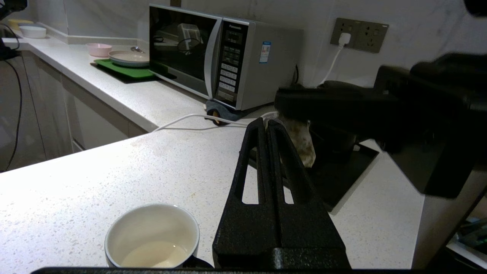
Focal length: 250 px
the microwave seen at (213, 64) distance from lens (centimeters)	76
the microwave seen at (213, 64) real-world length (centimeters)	54
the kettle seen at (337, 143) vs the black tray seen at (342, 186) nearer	black tray
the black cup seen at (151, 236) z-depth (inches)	12
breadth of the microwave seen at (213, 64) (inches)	10
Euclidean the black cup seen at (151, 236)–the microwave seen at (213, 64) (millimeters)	572
